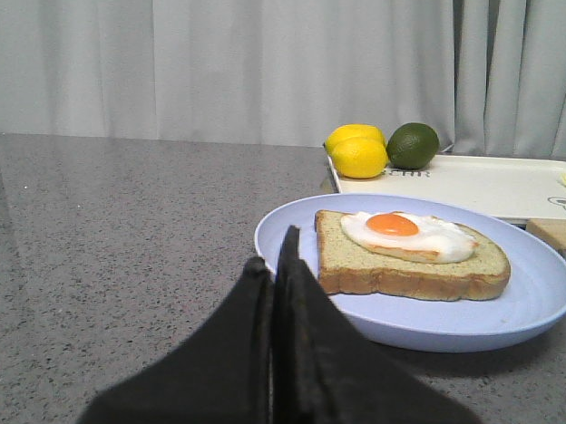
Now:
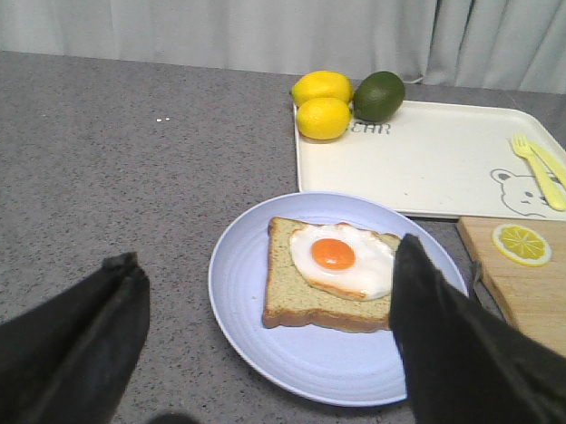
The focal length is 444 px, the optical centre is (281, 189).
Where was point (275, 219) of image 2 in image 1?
[321, 211]
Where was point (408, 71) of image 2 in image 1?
hidden
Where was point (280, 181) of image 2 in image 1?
hidden
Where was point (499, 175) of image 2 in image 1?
[557, 200]
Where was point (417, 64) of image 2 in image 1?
[445, 133]
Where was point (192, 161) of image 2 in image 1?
[229, 193]
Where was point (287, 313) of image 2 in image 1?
[348, 270]
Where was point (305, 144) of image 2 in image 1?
[342, 181]
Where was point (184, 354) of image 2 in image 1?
hidden
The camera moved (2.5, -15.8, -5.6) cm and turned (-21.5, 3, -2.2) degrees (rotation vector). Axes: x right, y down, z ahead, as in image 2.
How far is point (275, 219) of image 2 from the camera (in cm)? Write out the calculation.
Match in image 1: (321, 211)
Lens distortion: small
With the camera's turn undone = (321, 211) rotated by (21.5, -3, 2.2) degrees = (301, 40)
Parallax in y = 40 - 219 = -179 px
Pixels from centre = 40 - 189 = -149 px
Depth = (focal length · move down - pixels from centre · move ahead) / parallax = (444 · (-15.8) - (-149) · (-5.6)) / (-179) = (-7015.2 - 834.4) / (-179) = -7849.6 / (-179) = 43.9 cm
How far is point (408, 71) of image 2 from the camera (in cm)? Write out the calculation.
Match in image 1: hidden, so can't triangulate
Depth by eye ≈ 77.7 cm
